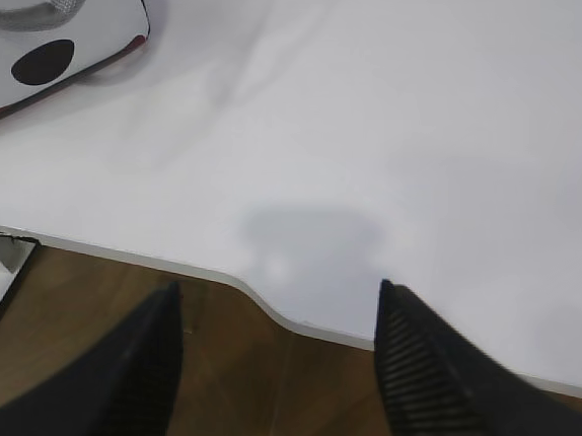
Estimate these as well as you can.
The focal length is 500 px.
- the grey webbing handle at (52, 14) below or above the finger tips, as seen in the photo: above
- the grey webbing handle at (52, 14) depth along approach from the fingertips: 24 cm
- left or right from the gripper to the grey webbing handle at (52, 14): left
